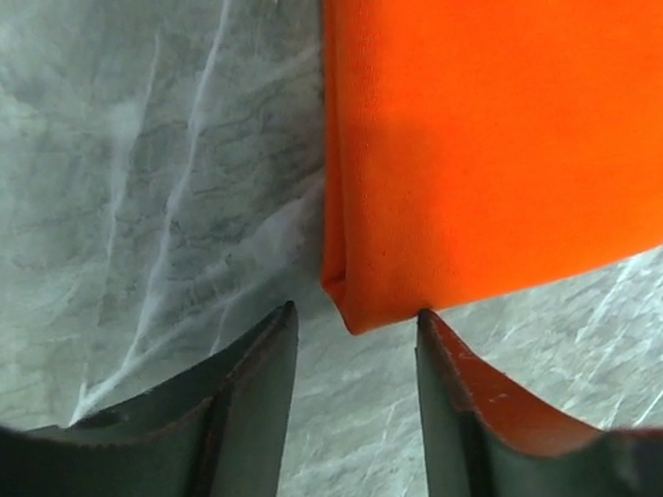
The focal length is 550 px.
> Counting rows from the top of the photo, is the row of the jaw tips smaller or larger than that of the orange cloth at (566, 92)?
larger
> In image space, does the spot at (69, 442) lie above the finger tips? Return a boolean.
false
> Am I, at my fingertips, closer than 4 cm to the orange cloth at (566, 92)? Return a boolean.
false
